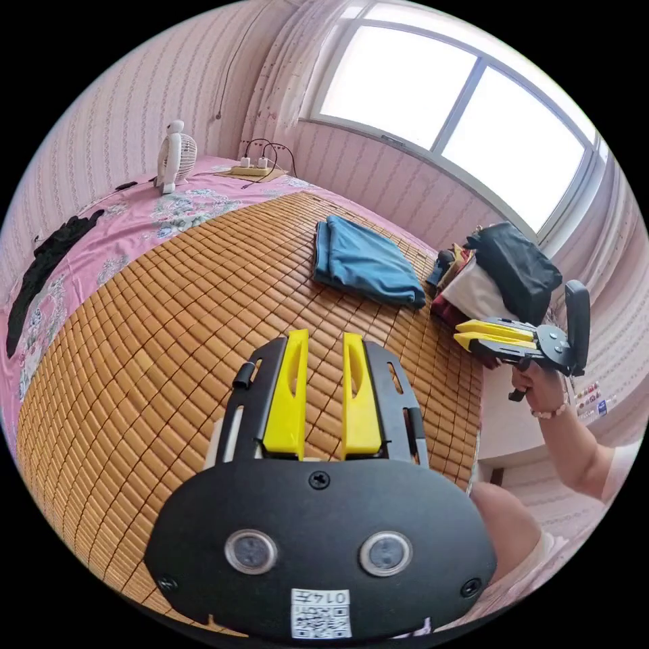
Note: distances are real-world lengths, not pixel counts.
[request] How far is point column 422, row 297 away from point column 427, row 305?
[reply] ~4.8 centimetres
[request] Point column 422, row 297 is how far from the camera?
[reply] Roughly 50.5 centimetres.
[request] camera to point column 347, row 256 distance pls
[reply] I'd say 50.0 centimetres.
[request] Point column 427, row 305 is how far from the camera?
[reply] It's roughly 53.4 centimetres from the lens.
